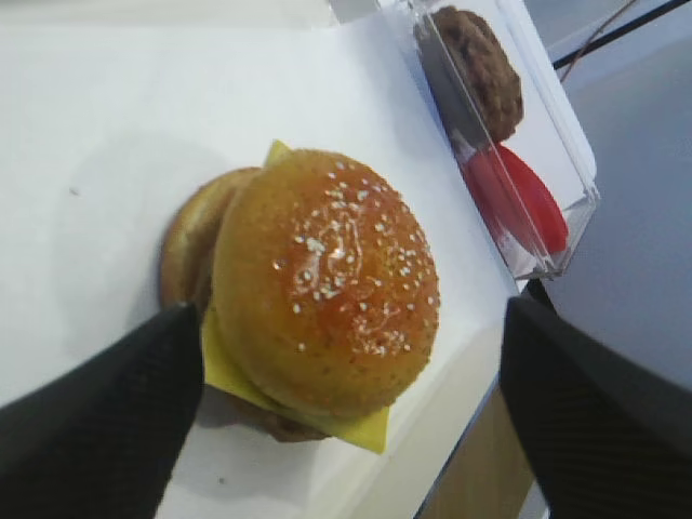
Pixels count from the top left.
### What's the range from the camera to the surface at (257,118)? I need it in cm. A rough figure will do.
24 centimeters

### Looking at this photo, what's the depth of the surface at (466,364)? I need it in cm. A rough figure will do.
30 centimeters

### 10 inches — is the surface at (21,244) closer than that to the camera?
yes

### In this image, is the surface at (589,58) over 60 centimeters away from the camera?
yes

